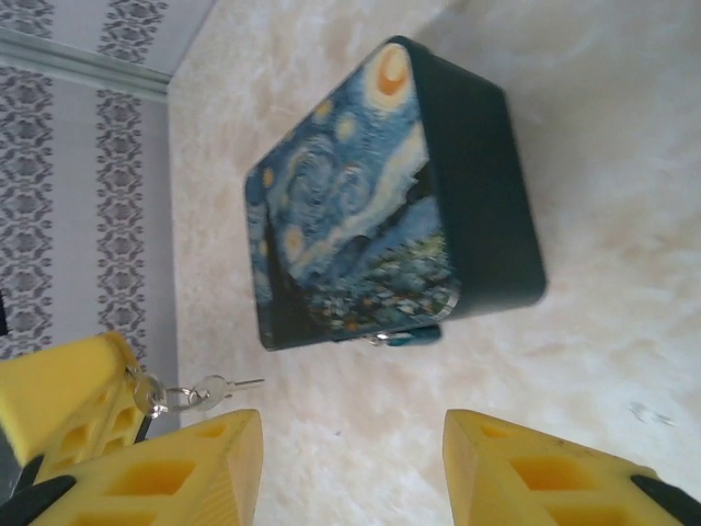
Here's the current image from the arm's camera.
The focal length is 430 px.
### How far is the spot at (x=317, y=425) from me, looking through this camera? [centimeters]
about 37.3 cm

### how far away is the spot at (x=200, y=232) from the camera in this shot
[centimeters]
about 61.1 cm

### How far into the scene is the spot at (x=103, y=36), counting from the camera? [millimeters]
about 674 mm

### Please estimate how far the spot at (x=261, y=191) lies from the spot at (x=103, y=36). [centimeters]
about 59.5 cm

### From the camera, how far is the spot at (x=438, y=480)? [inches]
about 10.5 in

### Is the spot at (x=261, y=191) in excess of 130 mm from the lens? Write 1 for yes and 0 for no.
1

